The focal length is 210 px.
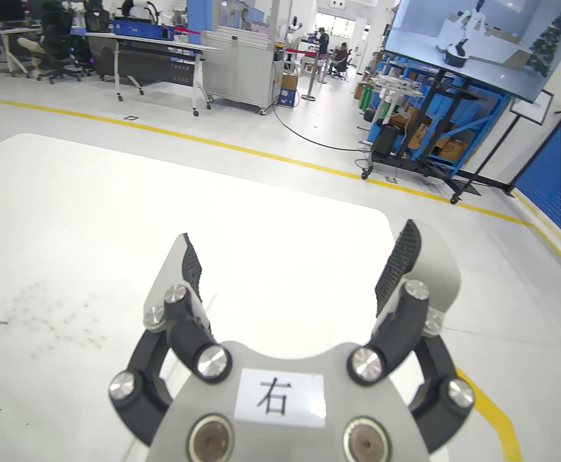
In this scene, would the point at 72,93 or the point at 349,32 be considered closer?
the point at 72,93

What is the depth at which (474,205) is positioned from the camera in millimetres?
2144

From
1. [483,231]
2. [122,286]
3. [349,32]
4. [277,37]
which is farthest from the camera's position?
[349,32]

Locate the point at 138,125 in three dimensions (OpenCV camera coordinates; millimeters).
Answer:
(-1778, -1124, 2369)

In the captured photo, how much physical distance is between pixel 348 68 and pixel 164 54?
213.45 inches

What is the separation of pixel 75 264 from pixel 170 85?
15.143ft

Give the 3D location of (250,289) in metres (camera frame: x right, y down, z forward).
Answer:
(-0.055, 0.107, 0.315)

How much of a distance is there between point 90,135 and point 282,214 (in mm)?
2786

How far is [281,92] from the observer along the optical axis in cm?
365.0

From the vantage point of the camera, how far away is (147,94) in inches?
125.33

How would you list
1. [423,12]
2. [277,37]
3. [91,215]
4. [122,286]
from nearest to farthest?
1. [122,286]
2. [91,215]
3. [423,12]
4. [277,37]

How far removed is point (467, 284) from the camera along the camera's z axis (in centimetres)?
134.0

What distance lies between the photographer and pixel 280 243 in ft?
1.291

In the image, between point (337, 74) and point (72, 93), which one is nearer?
point (72, 93)

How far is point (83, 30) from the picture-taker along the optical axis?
9.619ft

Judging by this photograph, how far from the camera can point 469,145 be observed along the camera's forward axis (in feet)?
7.763

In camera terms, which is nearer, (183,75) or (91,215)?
(91,215)

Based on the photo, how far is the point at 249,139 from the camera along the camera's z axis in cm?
249.9

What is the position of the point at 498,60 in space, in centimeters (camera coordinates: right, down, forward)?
(165.9, -125.4, 148.5)

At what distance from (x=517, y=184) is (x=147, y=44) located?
5289 mm

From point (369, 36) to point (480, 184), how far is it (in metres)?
5.223

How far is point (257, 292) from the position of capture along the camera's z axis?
31.5cm

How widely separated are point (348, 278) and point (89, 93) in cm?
462.6
